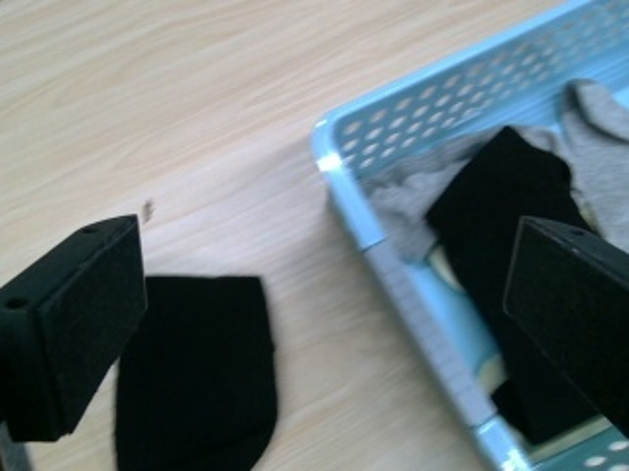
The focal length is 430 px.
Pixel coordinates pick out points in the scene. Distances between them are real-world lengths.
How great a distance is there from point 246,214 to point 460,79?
5.81 inches

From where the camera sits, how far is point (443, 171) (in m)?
0.270

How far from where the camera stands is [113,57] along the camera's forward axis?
0.309 metres

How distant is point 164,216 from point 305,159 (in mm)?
100

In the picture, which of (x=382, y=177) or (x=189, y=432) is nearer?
(x=189, y=432)

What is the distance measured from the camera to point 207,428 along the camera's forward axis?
0.233 meters

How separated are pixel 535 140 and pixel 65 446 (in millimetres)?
338

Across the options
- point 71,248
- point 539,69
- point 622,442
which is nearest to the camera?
point 71,248

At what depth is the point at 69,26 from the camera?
31.7 cm

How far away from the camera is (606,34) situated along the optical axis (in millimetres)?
278

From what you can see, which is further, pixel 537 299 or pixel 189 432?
pixel 189 432

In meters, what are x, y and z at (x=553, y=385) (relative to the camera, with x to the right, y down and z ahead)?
(0.123, 0.077, 0.223)

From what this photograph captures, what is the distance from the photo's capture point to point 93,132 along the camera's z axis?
0.952 feet

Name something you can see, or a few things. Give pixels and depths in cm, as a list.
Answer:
- blue basket [354, 212]: 18.8 cm
- black sock [195, 377]: 24.1 cm
- grey sock [620, 187]: 26.7 cm

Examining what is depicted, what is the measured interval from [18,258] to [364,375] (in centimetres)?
22.6

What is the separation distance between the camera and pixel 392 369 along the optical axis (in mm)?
248

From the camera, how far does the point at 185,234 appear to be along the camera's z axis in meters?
0.269

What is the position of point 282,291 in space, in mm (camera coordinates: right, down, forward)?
(-20, 34, 260)
